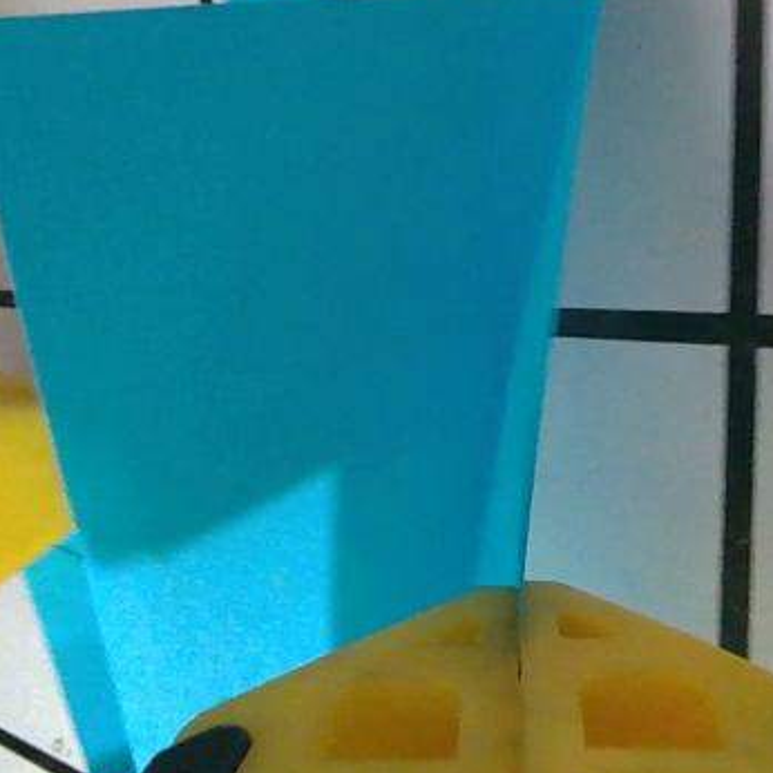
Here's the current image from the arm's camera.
teleop check: sideways distance from claw to the teal-blue paper seen at (x=282, y=215)? Answer in millimeters. A rough figure will do. Don't use digits.
left thirty-one millimetres

In its own camera frame, must the tool tip rise or drop to point straight at the teal-blue paper seen at (x=282, y=215)?
up

gripper pushed 30 millimetres where it points... still short of the teal-blue paper seen at (x=282, y=215)?
yes

